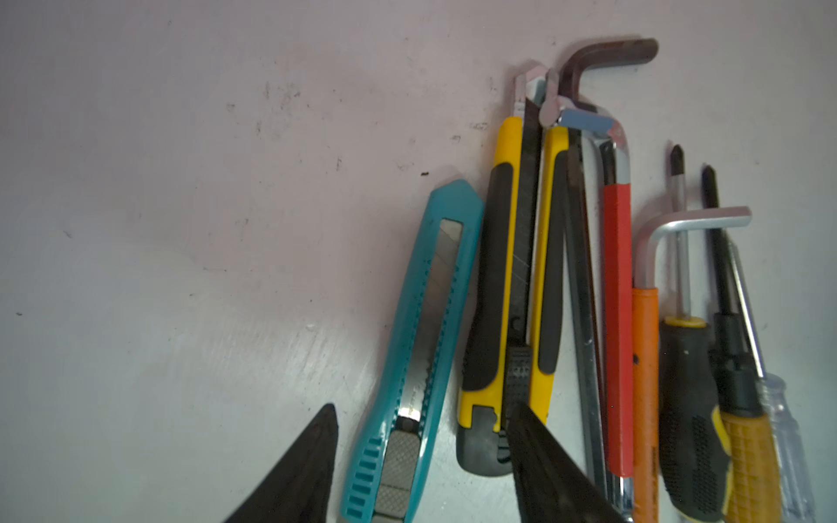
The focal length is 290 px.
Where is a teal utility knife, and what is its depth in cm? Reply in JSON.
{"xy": [420, 317], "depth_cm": 12.4}
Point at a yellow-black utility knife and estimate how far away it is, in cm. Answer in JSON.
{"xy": [502, 271], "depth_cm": 12.0}
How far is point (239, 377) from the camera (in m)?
0.131
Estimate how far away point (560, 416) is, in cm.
14.3
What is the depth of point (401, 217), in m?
0.131
